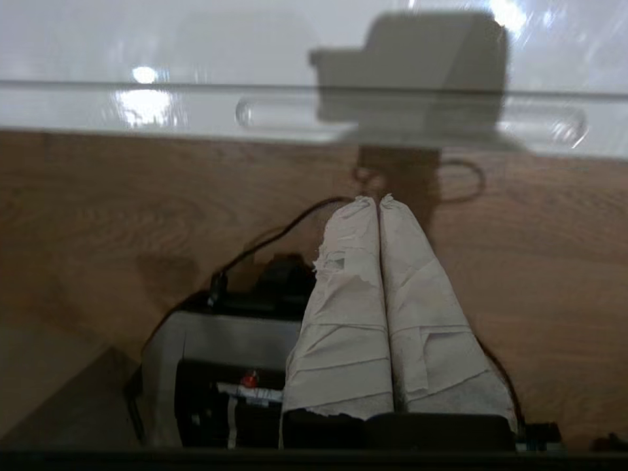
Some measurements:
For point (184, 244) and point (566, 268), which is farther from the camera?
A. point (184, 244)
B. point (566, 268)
A
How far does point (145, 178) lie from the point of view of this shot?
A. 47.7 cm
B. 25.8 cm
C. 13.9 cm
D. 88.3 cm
D
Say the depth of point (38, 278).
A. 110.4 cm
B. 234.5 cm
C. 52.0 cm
A
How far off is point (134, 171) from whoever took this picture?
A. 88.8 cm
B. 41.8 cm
A
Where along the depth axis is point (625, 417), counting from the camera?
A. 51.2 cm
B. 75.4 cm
B
